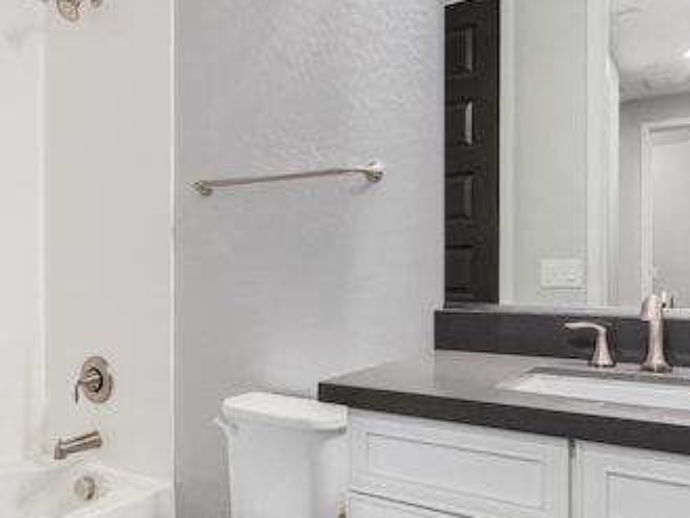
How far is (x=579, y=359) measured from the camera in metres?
1.41

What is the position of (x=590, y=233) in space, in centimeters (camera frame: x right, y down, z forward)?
(53, -5, 148)

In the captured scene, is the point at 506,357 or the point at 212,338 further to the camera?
the point at 212,338

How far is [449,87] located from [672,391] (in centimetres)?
85

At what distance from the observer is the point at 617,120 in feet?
4.78

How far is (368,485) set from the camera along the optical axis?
105 centimetres

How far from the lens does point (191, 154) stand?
2.06 meters

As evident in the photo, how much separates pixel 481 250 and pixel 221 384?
922 mm

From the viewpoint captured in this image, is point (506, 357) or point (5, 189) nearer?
point (506, 357)

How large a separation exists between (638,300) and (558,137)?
40 centimetres

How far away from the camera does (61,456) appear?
215cm

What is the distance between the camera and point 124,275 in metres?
2.21

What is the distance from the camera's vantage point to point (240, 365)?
1.95 metres

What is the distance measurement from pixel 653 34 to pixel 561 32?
0.61 ft

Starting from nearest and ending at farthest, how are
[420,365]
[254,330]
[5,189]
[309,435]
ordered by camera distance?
[420,365], [309,435], [254,330], [5,189]

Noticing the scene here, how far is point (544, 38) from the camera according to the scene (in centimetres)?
153

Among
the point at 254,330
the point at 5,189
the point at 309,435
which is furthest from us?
the point at 5,189

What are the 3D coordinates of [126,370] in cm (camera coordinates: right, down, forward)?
(-77, 39, 220)

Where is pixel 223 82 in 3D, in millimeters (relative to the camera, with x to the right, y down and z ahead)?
(-386, -549, 1995)

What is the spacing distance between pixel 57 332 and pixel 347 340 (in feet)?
4.20

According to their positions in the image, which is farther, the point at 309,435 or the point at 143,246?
the point at 143,246

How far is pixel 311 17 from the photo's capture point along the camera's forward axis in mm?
1824

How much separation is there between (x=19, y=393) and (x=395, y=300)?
157cm
